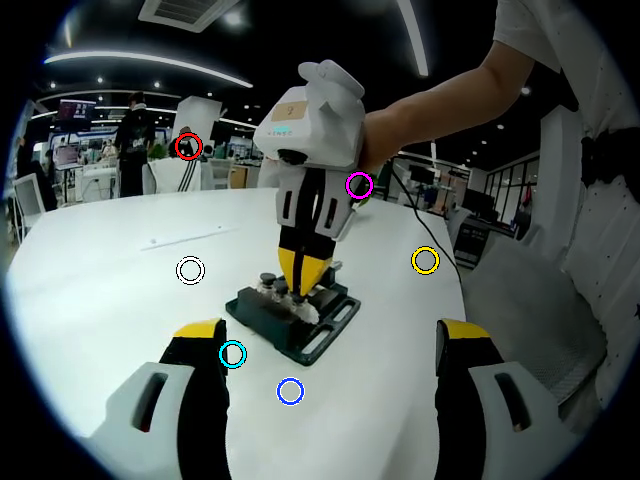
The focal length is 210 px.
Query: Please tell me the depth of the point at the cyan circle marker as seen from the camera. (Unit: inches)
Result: 7.3 in or so.
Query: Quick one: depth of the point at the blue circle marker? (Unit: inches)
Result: 6.2 in or so.
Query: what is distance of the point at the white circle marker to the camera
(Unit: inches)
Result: Roughly 12.3 in from the viewpoint.
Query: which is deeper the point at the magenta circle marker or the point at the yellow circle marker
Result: The point at the yellow circle marker is deeper.
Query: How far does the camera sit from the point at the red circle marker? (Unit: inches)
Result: That's 115.7 in.
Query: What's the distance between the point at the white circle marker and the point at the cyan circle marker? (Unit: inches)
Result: 7.8 in
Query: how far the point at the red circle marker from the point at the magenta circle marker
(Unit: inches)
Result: Estimated: 157.4 in.
